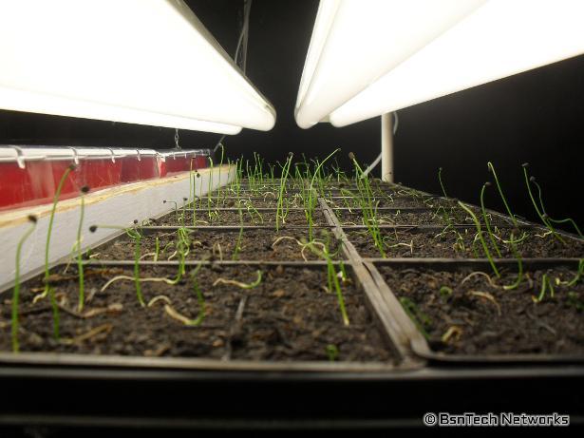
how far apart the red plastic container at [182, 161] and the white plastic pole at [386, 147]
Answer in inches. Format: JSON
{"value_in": 15.2}

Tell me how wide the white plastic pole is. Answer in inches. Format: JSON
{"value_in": 0.8}

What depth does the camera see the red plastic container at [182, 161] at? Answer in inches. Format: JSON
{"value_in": 33.3}

